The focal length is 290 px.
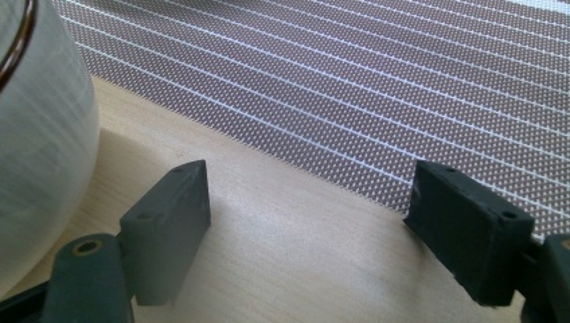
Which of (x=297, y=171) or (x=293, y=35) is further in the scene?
(x=293, y=35)

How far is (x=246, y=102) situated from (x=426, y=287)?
0.325 ft

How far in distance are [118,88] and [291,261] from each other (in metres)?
0.11

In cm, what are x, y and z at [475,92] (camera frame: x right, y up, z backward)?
(8.8, 3.1, -13.4)

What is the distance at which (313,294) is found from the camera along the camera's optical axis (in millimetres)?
93

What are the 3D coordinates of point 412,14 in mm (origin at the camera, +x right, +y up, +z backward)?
(71, 82, -162)

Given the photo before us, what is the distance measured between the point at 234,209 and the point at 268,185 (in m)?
0.01

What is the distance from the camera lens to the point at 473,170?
0.373 feet

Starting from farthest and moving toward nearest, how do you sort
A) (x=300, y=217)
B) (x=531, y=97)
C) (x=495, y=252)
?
(x=531, y=97) > (x=300, y=217) > (x=495, y=252)

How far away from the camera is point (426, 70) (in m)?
0.14

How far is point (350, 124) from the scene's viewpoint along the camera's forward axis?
4.92 inches

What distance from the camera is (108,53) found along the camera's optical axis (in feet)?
0.48

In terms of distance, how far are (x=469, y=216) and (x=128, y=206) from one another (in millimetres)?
109

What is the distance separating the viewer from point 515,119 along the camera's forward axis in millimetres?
126

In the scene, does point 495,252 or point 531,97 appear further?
point 531,97

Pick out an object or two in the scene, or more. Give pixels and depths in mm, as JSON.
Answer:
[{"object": "tabletop", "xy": [269, 256], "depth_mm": 99}]

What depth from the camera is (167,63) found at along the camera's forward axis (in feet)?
0.47

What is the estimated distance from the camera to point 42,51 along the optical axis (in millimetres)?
60
